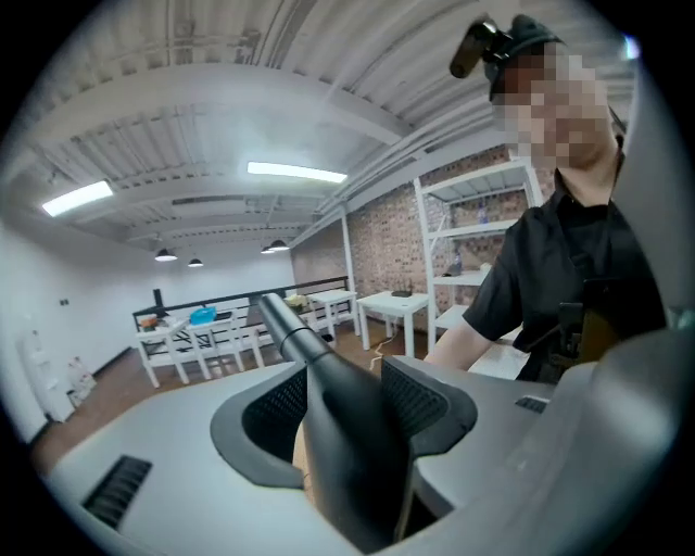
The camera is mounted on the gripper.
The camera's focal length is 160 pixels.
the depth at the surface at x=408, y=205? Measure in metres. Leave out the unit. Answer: 2.216
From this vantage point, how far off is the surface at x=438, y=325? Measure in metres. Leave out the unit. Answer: 1.406
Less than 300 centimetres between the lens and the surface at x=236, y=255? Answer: No
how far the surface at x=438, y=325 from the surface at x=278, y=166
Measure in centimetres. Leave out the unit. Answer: 231.3
